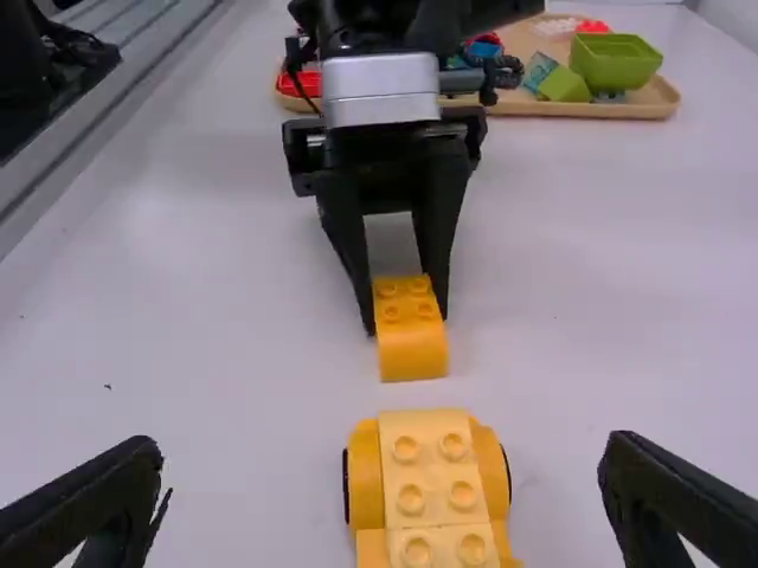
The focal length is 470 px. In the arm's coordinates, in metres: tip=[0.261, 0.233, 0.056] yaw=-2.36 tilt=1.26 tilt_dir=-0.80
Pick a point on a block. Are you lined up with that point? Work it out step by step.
Block: pixel (411, 342)
Where the gripper would land if lowered vertically: (377, 552)
Error right in the picture: about 0.016 m
Error up in the picture: about 0.096 m
Picture right, in the arm's axes = (cos(yaw), sin(yaw)) = (cos(-2.36), sin(-2.36)) = (-0.710, -0.704)
Picture up, in the arm's axes = (-sin(yaw), cos(yaw)) = (0.704, -0.710)
Move = error right * picture right + error up * picture up = 0.016 * (-0.710, -0.704) + 0.096 * (0.704, -0.710) = (0.056, -0.079) m
Target = tip + move = (0.261, 0.233) + (0.056, -0.079) = (0.317, 0.154) m
Distance to move = sqrt(0.056^2 + (-0.079)^2) = 0.097 m
Lined up (within 0.02 m)? 0.097 >= 0.02, so no
